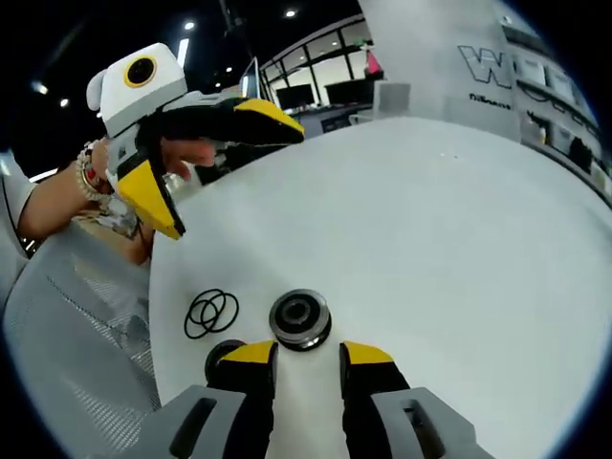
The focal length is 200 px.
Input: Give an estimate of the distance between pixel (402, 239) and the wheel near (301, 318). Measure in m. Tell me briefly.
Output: I'd say 0.125 m.
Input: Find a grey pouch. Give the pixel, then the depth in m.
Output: The camera can't see the grey pouch from here.
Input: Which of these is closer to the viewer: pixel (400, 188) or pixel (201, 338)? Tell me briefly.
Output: Going with pixel (201, 338).
